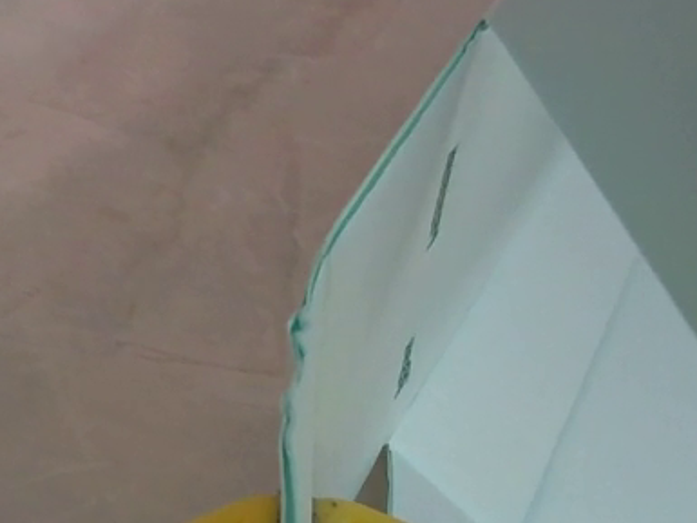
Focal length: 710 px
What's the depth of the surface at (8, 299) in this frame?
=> 155 mm
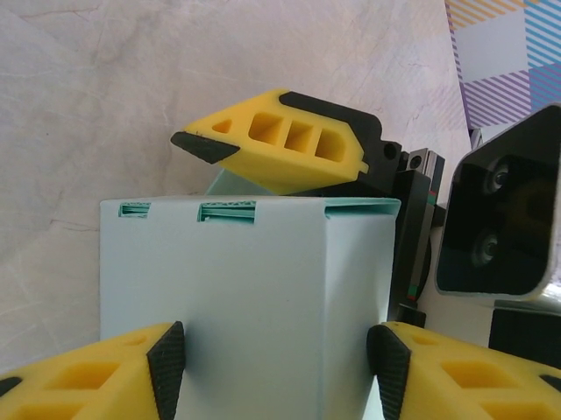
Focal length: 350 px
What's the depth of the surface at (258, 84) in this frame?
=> 194 mm
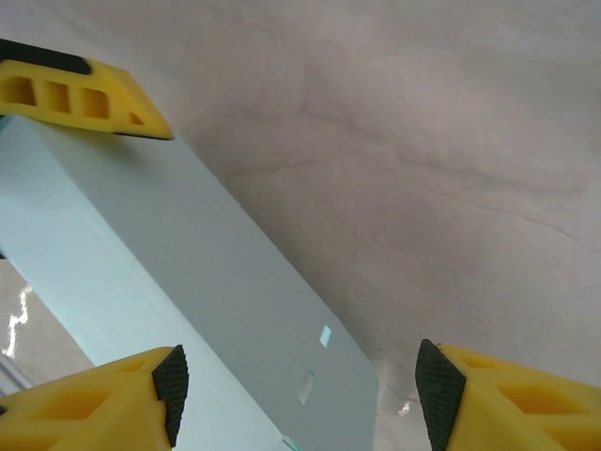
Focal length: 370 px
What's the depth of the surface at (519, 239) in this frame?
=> 195 mm
